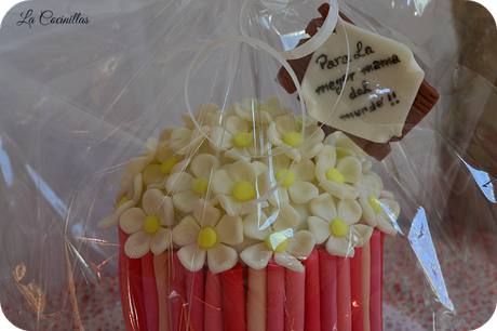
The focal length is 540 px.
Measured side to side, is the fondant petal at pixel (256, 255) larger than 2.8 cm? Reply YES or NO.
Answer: NO
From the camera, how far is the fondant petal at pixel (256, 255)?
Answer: 27.3 cm
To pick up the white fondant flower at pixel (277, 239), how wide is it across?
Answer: 3.7 cm
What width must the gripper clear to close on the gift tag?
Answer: 5.9 cm
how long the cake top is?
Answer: 15.0 cm
